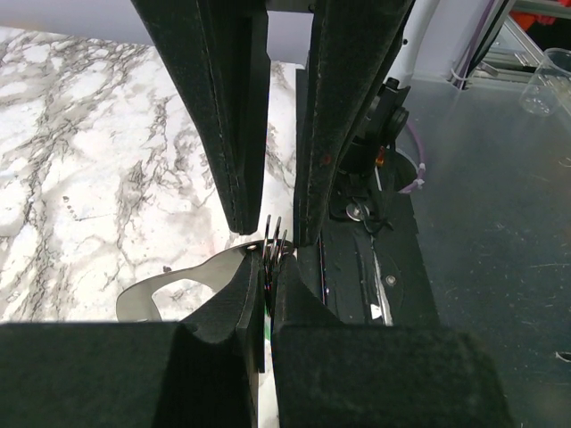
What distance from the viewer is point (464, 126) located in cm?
60.5

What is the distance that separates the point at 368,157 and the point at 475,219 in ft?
0.569

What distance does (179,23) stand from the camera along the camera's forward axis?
74 mm

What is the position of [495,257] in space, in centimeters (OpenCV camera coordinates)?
(26.1, 4.9, 43.8)

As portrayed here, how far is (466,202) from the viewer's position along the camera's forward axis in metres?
0.489

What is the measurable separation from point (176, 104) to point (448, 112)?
0.468m

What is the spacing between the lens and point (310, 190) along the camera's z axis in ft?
0.329

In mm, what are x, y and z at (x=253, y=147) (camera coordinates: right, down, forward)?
(-12, -24, 119)

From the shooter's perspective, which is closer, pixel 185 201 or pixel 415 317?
pixel 415 317

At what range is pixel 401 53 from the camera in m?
0.351

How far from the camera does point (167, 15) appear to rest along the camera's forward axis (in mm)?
73

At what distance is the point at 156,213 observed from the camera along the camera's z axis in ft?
1.349

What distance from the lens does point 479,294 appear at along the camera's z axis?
40.1cm

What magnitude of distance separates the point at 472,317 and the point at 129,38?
28.09 inches

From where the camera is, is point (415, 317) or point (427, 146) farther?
point (427, 146)

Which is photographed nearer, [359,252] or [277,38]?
[359,252]

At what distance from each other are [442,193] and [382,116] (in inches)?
7.16

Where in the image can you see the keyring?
(210, 264)
